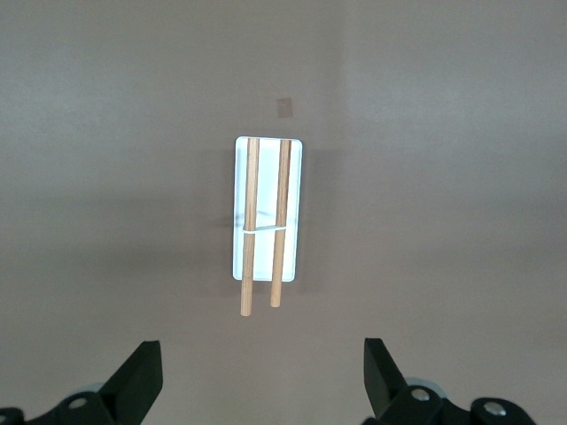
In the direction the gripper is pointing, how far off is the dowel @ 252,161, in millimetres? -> 269 millimetres in the pointing direction.
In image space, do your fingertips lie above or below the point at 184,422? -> The fingertips appear above the point at 184,422 in the image.
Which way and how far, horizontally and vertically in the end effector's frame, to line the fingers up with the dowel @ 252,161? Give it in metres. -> To line the gripper up with the dowel @ 252,161 in its own frame, it should move 0.031 metres to the left and 0.106 metres up.
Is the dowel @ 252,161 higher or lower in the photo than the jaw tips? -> In the photo, the dowel @ 252,161 appears higher than the jaw tips.
